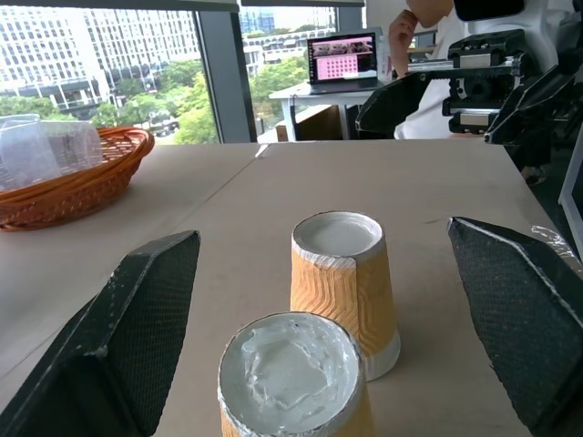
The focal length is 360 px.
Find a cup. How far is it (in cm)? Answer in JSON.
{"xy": [341, 277], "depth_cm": 19.2}
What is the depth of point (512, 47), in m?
0.21
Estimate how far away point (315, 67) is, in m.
1.29
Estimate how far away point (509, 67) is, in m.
0.21
